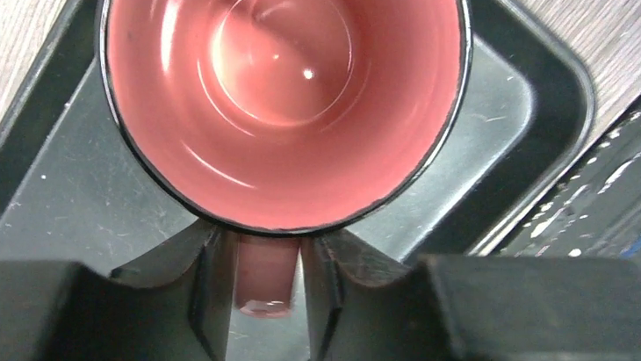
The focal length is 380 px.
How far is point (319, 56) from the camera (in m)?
0.13
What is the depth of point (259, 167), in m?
0.12
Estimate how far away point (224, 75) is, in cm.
13.6
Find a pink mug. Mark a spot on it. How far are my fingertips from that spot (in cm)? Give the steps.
Where the fingertips would meet: at (268, 203), depth: about 14.9 cm
Pink mug: at (286, 49), depth: about 13.4 cm
Ahead = object depth - fingertip depth = 13.4 - 14.9 = -1.5 cm
Right of the fingertips: about 0.7 cm
Down from the fingertips: about -5.6 cm
Distance = sqrt(ahead^2 + right^2 + down^2) = sqrt((-1.5)^2 + 0.7^2 + (-5.6)^2) = 5.8 cm
